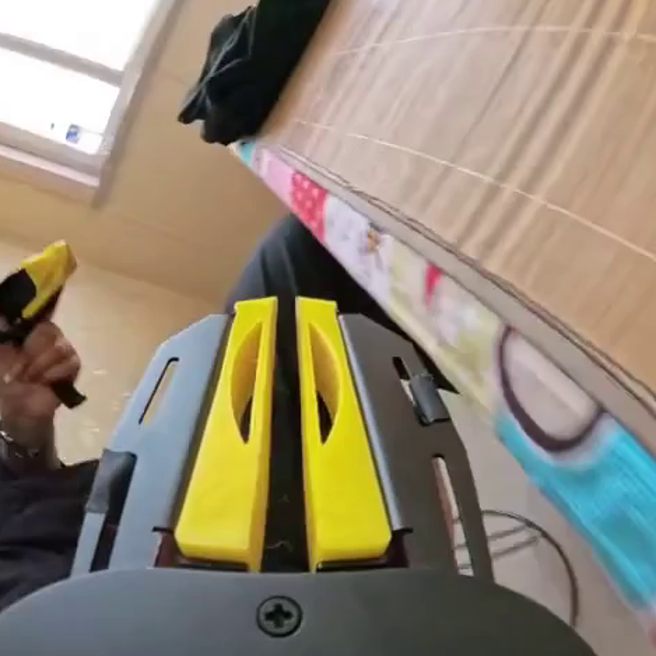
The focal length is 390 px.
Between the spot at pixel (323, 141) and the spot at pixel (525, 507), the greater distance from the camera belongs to the spot at pixel (525, 507).
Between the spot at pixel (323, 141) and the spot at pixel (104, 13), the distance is 1.469 m.
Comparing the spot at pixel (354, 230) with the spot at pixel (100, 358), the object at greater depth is the spot at pixel (100, 358).
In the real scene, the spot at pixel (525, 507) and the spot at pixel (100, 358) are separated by 1.272 m, point to point.
